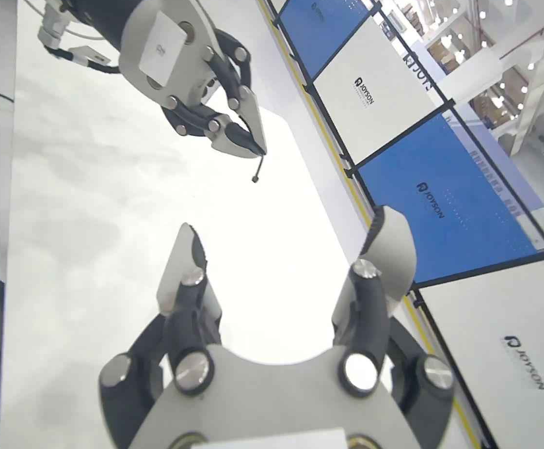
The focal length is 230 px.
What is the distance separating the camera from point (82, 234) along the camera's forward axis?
0.26m

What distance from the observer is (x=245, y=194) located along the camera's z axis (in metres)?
0.45

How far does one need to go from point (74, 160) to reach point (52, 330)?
19.7 cm

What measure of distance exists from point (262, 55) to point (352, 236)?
7.228 ft

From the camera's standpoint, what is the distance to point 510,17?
12.885 ft

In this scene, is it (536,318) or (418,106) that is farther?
(418,106)

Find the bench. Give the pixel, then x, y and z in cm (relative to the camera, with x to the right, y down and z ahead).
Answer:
(91,181), at (-22.5, -5.5, 28.6)

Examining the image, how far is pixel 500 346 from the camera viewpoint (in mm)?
1609

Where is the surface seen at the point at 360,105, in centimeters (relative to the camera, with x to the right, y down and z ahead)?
(100.4, -131.3, 233.1)

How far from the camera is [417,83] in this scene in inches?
76.24

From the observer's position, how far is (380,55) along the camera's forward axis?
84.21 inches

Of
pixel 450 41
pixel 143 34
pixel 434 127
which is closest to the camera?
pixel 143 34

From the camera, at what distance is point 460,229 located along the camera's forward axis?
69.69 inches

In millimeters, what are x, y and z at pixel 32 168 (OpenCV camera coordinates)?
(-264, -62, 254)

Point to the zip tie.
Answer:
(257, 166)

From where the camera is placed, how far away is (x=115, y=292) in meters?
0.25

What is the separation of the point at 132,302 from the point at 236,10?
3354 millimetres

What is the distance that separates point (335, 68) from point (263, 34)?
0.99 m

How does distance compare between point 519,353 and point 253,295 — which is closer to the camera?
point 253,295
